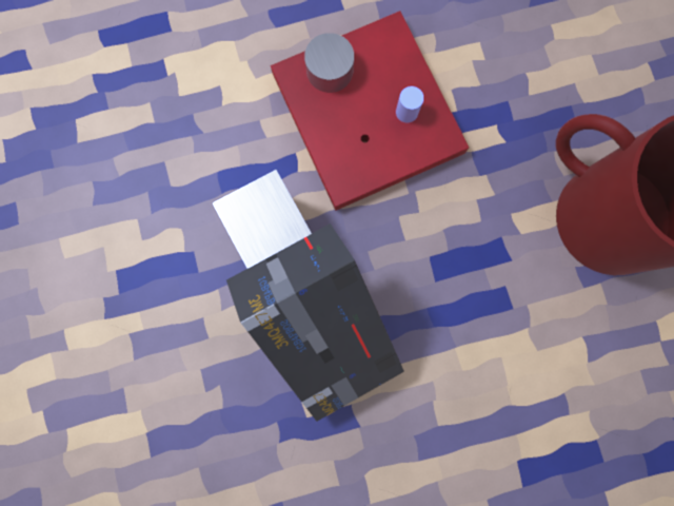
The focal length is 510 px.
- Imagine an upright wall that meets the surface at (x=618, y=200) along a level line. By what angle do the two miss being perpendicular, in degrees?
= 90
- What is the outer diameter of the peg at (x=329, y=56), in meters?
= 0.037
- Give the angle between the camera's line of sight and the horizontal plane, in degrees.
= 82
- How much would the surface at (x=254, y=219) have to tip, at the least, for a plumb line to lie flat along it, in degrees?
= 90
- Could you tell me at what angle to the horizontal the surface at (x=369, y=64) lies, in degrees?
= 0
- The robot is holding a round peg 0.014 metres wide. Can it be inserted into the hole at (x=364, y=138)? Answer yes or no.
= no
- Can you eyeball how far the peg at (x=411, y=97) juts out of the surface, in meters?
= 0.026
